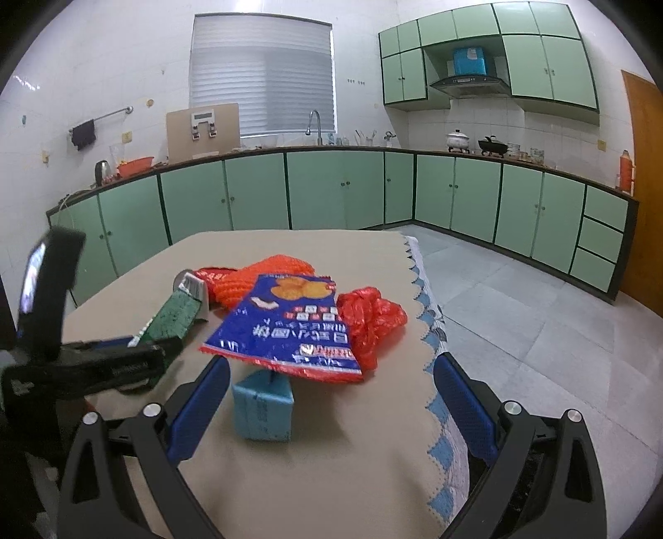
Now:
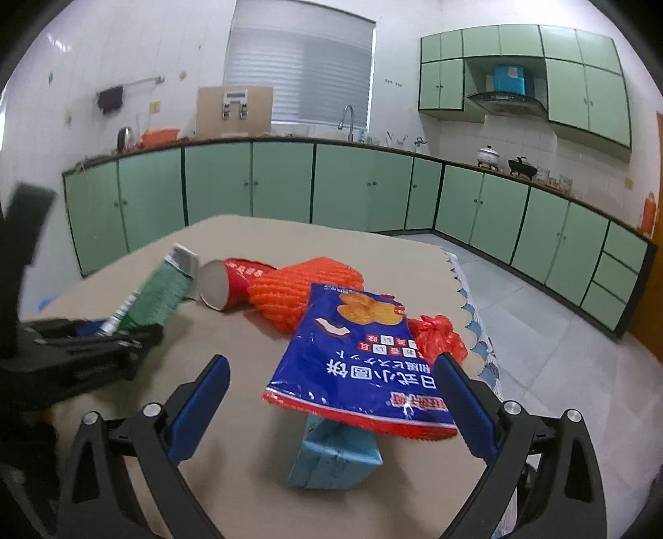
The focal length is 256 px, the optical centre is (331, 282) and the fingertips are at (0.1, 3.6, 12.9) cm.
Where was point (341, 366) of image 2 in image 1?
[265, 329]
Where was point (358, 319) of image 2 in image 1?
[289, 296]
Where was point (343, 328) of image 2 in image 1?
[273, 303]
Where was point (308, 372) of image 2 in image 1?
[237, 334]
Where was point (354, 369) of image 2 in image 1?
[276, 330]
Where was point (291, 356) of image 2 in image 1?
[226, 325]
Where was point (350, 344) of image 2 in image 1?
[277, 314]
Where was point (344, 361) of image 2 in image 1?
[268, 326]
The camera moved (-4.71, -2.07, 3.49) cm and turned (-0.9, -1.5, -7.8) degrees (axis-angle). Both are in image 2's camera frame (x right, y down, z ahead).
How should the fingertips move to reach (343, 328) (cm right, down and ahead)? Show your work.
Same point in image 1: (273, 303)
Lens distortion: small
Without the rotation = (273, 303) rotated by (0.9, 1.5, 7.8) degrees = (278, 291)
Shift in x = 278 - 343 = -65 px
Pixels from centre = 278 - 331 = -53 px
Depth = (focal length × move right - pixels from centre × move ahead) / shift = (256 × (-4.71) - (-53) × 3.49) / (-65) = (-1205.76 - (-184.97)) / (-65) = -1020.79 / (-65) = 15.7 cm
Right of the camera = (x - centre x) × depth / focal length = (343 - 331) × 15.7 / 256 = 0.7 cm
Down from the camera = (y - centre y) × depth / focal length = (328 - 282) × 15.7 / 256 = 2.8 cm
From the fingertips = (right, down, depth) - fingertips = (0.7, 2.8, 15.7) - (0.1, 3.6, 12.9) = (0.6, -0.8, 2.8) cm
Would the fingertips close on that exact spot? no
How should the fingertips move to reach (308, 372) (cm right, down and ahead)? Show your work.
Same point in image 1: (237, 334)
Lens distortion: too large to triangulate
Depth by eye ≈ 11.1 cm
Right of the camera ≈ -1.0 cm
Down from the camera ≈ 4.1 cm
From the fingertips = (right, down, depth) - fingertips = (-1.0, 4.1, 11.1) - (0.1, 3.6, 12.9) = (-1.1, 0.5, -1.8) cm
Would the fingertips close on that exact spot? yes
